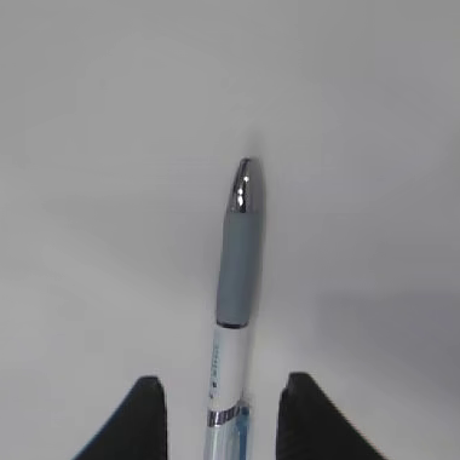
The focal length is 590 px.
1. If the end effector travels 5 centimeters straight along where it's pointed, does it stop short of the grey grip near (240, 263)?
yes
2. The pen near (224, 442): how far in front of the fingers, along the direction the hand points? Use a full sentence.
Along the tool axis, the pen near (224, 442) sits beyond the tool tip by 6.9 centimeters.
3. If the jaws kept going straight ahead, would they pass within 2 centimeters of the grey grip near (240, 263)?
yes
